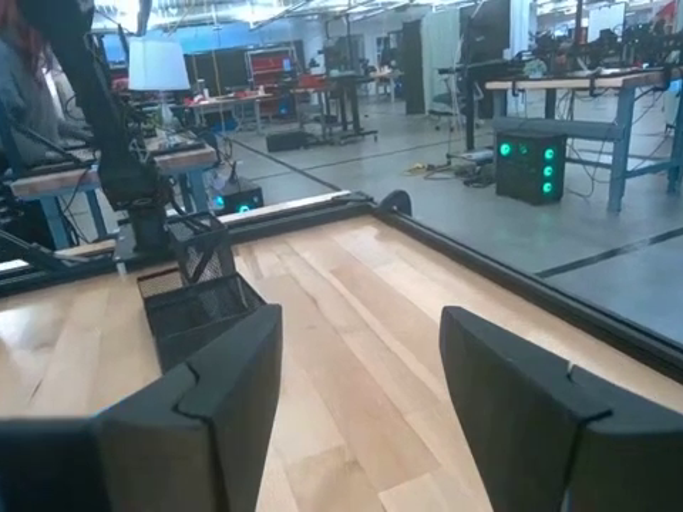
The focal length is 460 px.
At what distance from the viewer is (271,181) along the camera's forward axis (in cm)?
386.6

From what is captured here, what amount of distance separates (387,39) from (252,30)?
4.329 ft

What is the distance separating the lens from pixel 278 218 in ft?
2.62

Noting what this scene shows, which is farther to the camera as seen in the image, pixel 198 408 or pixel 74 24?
pixel 74 24

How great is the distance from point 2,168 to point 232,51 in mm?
2838

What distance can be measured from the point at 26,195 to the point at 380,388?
6.023ft

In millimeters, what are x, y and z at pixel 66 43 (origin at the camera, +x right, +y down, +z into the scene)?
(-330, -255, 533)

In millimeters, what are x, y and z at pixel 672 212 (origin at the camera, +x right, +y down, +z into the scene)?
(1934, -254, 2758)

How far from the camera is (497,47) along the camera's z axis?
3574 mm

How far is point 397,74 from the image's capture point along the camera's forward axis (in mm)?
4548

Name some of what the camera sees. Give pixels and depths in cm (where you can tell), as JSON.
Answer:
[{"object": "black rectangular mesh organizer", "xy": [199, 296]}, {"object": "light wooden tabletop", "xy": [353, 307], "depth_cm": 50.7}]

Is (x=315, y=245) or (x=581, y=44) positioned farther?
(x=581, y=44)

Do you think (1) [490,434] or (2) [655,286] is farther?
(2) [655,286]

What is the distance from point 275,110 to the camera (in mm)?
4523

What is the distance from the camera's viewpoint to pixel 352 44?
447.0 cm

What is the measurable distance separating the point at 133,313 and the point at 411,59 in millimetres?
4559

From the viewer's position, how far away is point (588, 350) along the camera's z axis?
39.4 cm

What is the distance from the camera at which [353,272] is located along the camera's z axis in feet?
1.94
